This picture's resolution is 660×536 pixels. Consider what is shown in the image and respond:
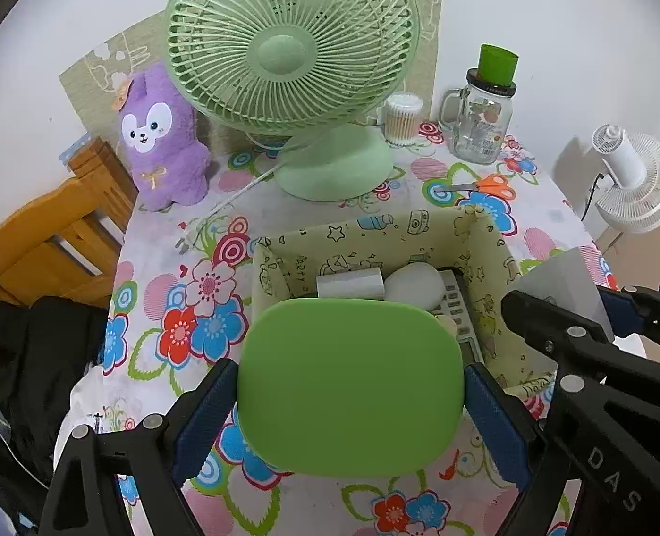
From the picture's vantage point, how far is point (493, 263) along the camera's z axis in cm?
20.6

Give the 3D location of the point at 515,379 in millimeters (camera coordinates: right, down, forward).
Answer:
(139, 83, 173)

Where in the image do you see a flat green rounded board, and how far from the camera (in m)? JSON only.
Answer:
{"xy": [350, 385], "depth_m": 0.101}

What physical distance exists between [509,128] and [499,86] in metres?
0.282

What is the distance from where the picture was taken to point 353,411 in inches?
3.82

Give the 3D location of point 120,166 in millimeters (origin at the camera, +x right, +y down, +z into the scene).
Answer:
(-372, -182, 391)

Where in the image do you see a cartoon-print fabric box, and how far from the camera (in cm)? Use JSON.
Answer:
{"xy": [393, 230], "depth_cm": 22.3}

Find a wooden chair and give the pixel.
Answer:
(47, 245)

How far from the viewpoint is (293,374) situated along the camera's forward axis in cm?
10.4

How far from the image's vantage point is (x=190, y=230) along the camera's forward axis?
36.2 centimetres

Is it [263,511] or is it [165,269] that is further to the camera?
[165,269]

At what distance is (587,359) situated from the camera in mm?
54

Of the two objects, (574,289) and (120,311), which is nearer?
(574,289)

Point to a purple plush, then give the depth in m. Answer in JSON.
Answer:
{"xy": [164, 140], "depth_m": 0.315}

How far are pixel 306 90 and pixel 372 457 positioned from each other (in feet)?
0.809

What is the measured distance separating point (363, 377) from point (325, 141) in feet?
1.085

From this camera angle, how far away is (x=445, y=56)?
35.8cm

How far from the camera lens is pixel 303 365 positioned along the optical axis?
0.105 metres

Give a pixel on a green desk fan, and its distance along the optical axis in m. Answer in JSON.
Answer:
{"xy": [294, 70], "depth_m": 0.183}

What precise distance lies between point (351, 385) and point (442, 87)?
0.513 metres

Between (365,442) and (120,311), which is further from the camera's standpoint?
(120,311)

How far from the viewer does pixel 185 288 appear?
0.322 metres
